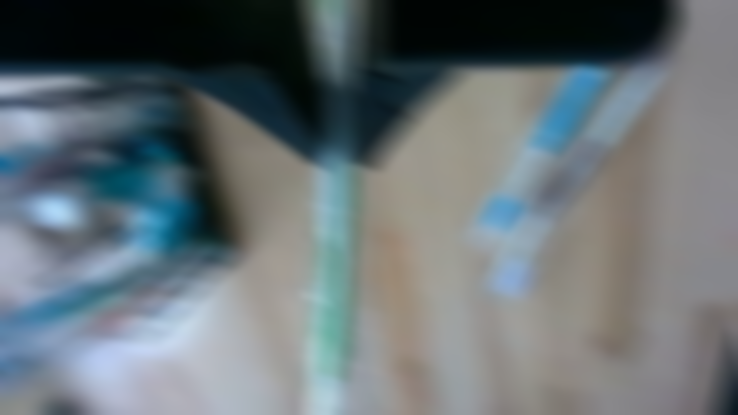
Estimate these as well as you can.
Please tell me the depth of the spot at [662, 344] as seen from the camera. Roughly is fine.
11 inches
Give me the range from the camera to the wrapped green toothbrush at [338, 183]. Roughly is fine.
4 inches
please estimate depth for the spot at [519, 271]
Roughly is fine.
11 inches
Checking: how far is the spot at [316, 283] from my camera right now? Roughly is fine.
13 inches
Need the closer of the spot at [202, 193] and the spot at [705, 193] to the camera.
the spot at [705, 193]
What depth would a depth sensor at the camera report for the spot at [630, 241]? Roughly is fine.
10 inches
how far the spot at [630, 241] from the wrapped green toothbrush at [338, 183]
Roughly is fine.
10 inches
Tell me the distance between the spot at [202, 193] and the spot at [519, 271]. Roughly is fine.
10 inches
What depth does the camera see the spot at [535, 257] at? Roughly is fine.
11 inches
